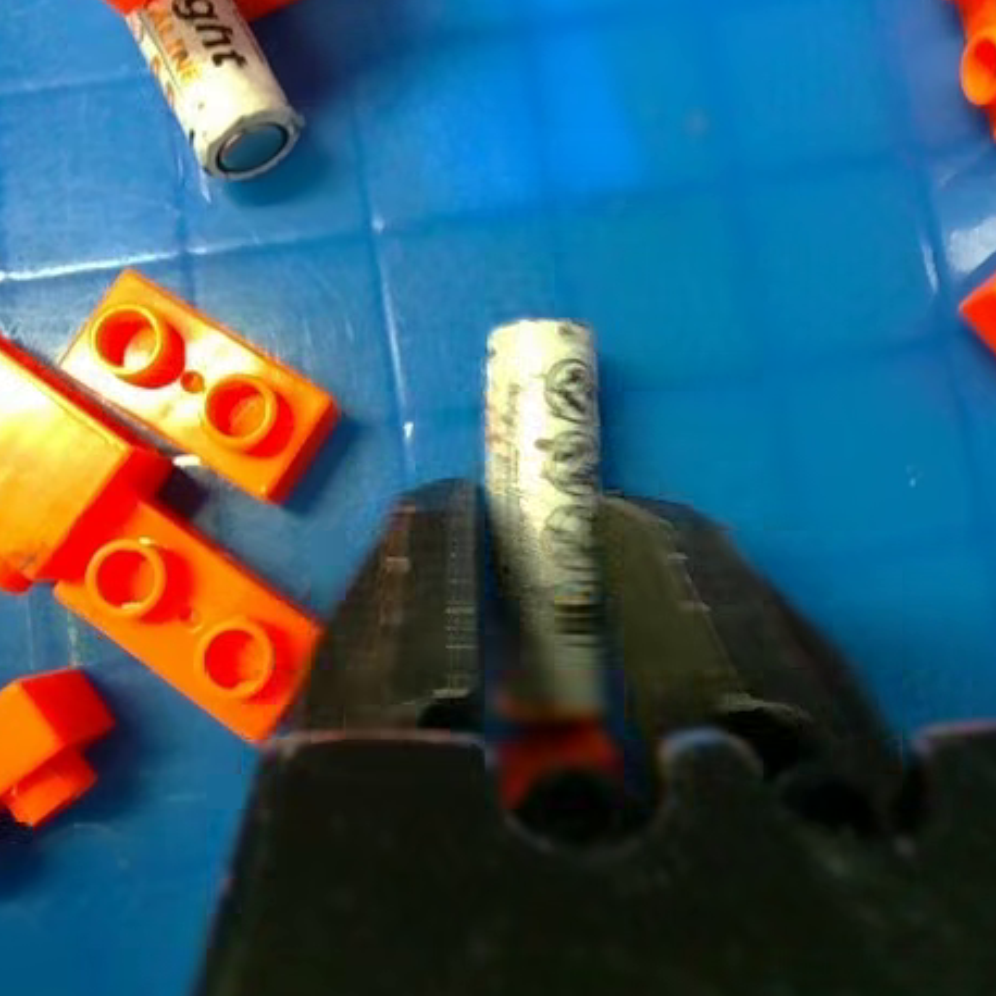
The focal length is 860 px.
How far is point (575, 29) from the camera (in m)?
0.127
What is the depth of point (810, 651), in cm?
7.3
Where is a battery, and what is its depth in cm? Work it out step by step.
Location: (227, 98)
Opposite edges: (168, 103), (259, 52)
Apparent size = √((259 − 168)² + (103 − 52)²) = 104 px
Actual size ≈ 1.4 cm
Distance = focal length × actual size ÷ apparent size = 860 × 1.4 ÷ 104 = 11.6 cm
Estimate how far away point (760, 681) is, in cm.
6.9
